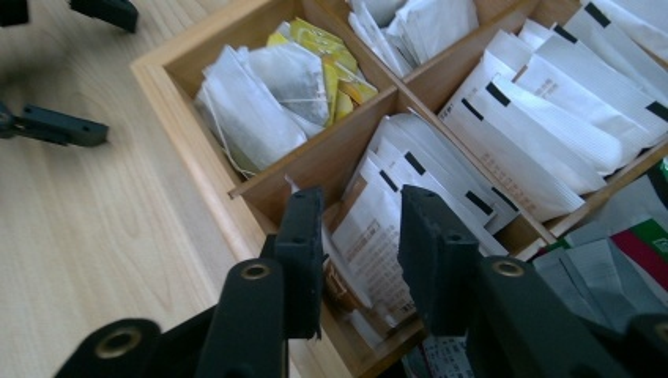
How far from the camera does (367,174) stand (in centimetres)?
13.5

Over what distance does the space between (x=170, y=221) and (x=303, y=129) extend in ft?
0.366

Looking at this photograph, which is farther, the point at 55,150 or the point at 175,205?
the point at 55,150

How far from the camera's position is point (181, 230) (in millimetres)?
194

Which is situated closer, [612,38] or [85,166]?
[612,38]

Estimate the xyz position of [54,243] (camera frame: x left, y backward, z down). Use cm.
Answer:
(16.6, -20.2, 3.3)

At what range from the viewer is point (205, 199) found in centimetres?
11.8

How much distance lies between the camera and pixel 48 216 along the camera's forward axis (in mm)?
209

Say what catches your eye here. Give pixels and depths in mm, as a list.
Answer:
- white packet (371, 237): 134 mm

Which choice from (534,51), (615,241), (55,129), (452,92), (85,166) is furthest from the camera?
(85,166)

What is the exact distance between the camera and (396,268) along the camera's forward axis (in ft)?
0.415

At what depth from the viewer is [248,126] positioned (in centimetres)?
13.6

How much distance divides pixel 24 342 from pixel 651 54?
1.013 feet

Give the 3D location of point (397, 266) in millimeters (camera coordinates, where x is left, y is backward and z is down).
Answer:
(-24, -126, 29)

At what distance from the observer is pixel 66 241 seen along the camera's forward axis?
20.1cm

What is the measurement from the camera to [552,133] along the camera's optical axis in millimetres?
110

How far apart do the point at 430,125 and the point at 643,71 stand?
71mm
